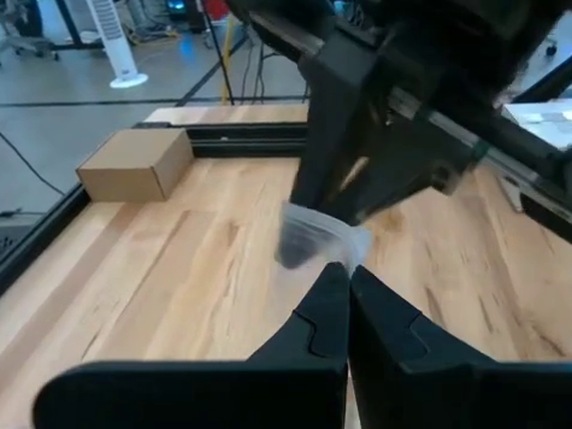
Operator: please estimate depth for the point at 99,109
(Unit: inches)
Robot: 113 in
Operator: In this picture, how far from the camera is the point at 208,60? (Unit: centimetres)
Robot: 348 cm
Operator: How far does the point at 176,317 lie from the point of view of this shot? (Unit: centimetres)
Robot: 36 cm
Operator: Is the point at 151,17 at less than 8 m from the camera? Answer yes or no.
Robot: Yes
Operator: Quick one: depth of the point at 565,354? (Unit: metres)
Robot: 0.28 m
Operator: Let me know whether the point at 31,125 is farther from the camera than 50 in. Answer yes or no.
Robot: Yes
